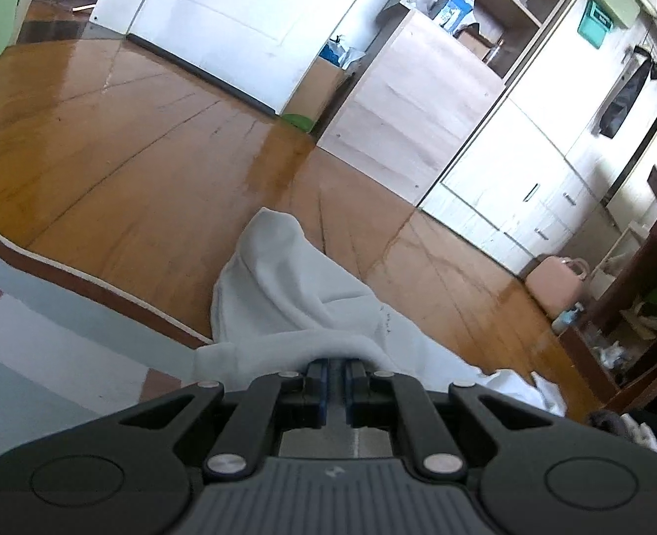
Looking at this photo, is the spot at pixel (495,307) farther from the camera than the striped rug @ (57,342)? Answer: yes
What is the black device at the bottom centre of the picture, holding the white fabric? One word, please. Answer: Gripper
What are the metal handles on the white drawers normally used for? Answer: Pulling the drawers open
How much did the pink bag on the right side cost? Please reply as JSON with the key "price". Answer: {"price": "can't tell from the photo"}
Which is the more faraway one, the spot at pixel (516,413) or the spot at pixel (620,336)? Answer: spot at pixel (620,336)
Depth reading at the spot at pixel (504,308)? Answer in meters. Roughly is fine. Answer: 1.05
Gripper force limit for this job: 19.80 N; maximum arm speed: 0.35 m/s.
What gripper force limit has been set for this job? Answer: The gripper force limit is set to 19.80 N.
